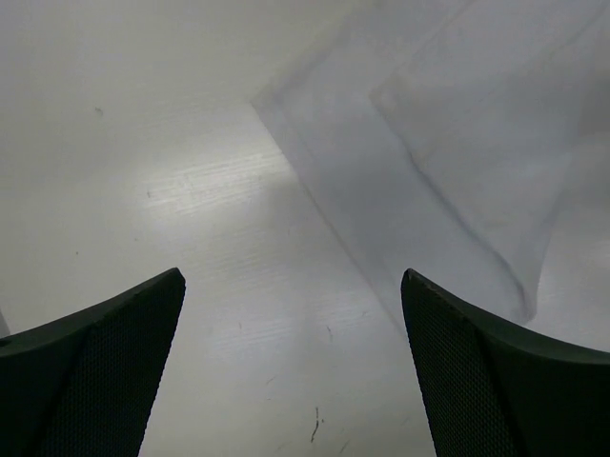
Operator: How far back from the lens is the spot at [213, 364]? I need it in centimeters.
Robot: ~36.7 centimeters
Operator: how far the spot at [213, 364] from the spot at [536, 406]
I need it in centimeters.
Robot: ~34.7 centimeters
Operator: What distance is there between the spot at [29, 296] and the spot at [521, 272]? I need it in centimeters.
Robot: ~46.9 centimeters
